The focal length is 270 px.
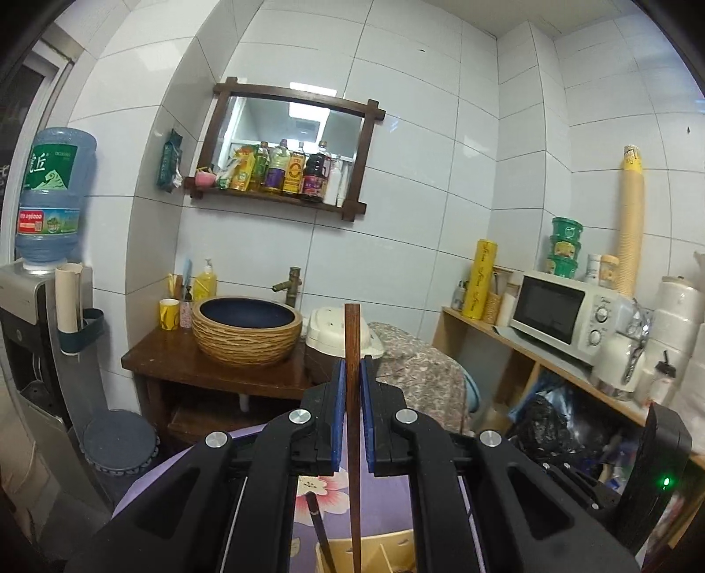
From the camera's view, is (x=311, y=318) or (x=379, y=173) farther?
(x=379, y=173)

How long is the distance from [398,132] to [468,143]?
0.398 meters

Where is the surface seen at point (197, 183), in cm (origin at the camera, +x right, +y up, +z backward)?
(-60.0, 43.2, -84.9)

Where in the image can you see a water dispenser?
(44, 309)

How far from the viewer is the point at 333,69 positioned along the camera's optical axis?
0.926 meters

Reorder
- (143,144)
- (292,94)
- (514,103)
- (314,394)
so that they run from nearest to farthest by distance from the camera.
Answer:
(314,394), (143,144), (292,94), (514,103)

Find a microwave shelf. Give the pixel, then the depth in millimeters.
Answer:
(526,348), 769 millimeters

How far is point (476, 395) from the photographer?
1031 millimetres

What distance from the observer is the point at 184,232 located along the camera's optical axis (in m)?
0.957

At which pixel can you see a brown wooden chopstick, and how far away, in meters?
(353, 423), 0.114 meters

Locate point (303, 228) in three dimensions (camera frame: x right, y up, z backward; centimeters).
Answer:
(-20.7, 28.0, -107.9)

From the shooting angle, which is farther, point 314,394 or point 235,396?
point 235,396

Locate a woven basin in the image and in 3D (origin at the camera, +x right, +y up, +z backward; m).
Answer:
(247, 331), at (-0.288, -0.095, -0.691)

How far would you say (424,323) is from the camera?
4.288 feet

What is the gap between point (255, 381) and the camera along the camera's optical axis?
2.295 feet

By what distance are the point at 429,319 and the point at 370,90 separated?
1.157 meters

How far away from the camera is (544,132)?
0.851 m

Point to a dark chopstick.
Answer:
(317, 527)

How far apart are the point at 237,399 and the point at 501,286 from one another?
3.991ft

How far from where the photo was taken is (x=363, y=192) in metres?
1.100

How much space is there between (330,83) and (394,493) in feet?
4.737

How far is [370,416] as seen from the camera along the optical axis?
80mm

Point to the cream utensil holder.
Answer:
(384, 553)
